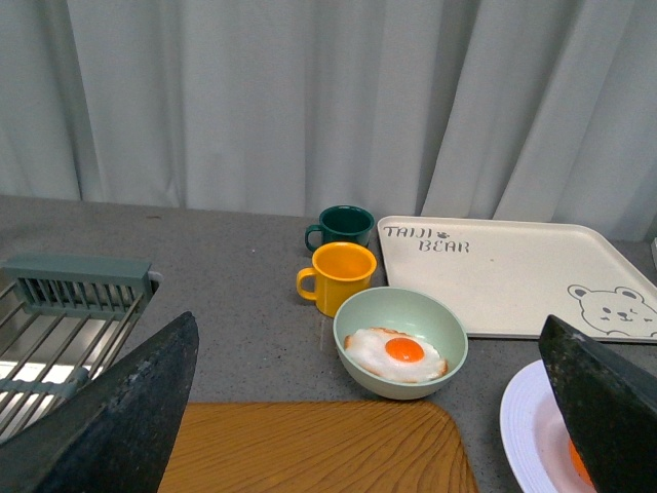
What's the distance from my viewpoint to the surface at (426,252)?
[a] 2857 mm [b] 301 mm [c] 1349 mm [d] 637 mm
d

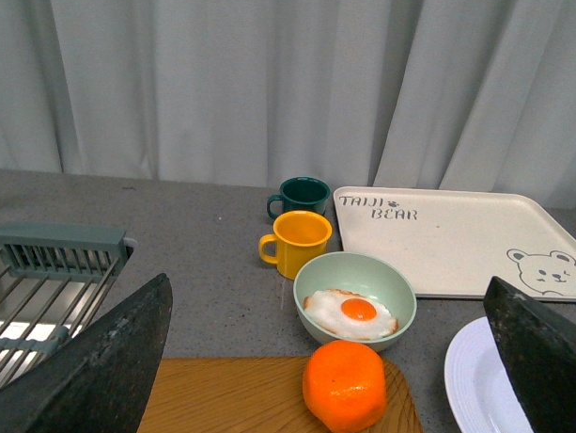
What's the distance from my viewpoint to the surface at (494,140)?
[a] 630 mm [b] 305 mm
a

